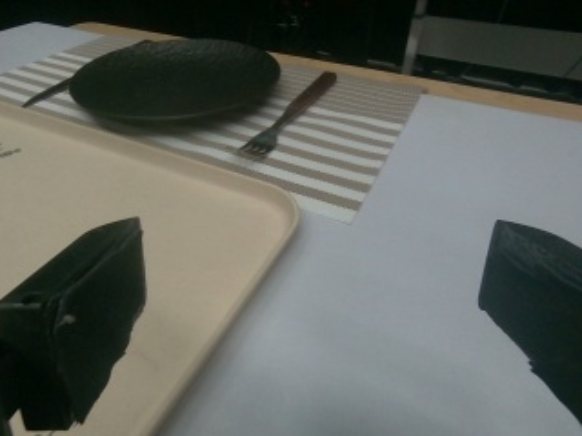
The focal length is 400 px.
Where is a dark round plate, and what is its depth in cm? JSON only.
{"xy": [191, 77], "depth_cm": 42.7}
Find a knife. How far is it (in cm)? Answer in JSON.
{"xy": [44, 95], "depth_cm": 41.2}
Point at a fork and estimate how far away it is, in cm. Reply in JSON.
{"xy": [262, 142], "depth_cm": 33.4}
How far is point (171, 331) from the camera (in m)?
0.196
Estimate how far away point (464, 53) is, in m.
1.541
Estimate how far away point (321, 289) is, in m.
0.219
